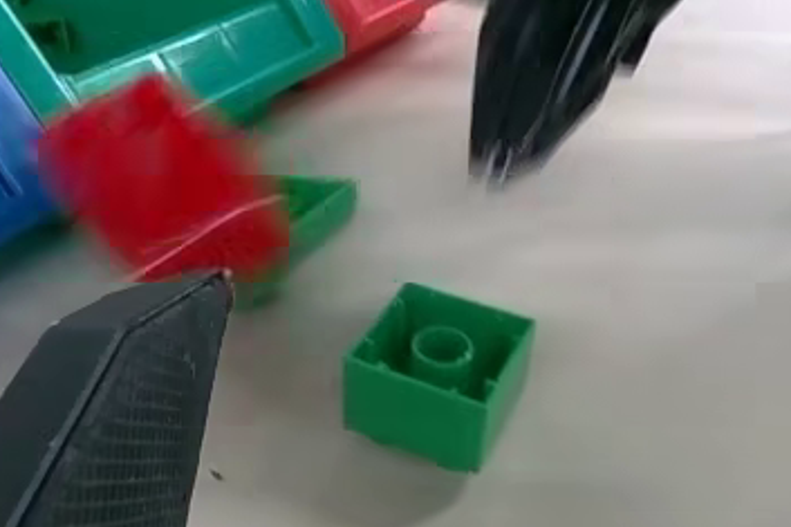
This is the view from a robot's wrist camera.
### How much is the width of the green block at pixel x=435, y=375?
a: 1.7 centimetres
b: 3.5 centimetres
b

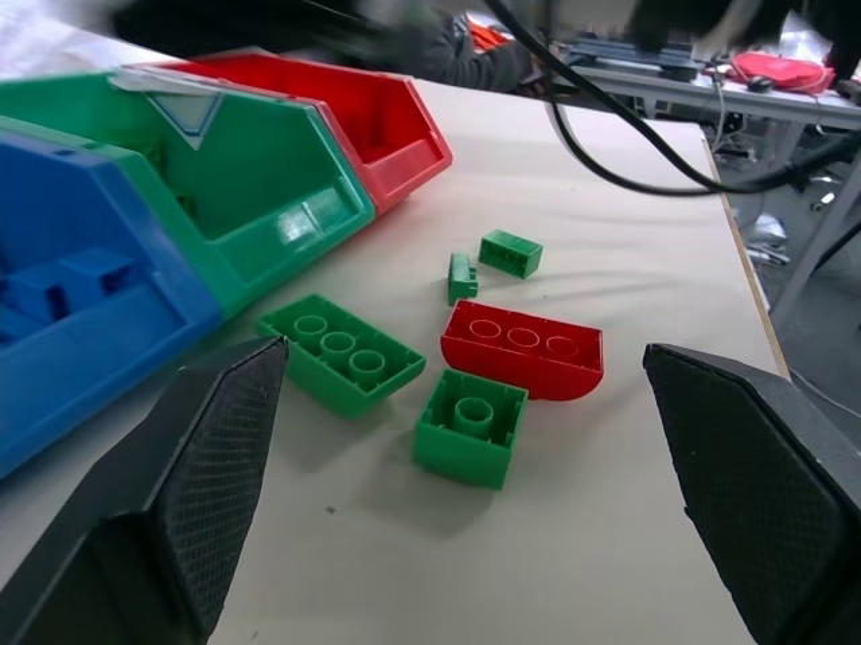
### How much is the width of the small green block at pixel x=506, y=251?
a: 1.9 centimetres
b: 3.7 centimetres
a

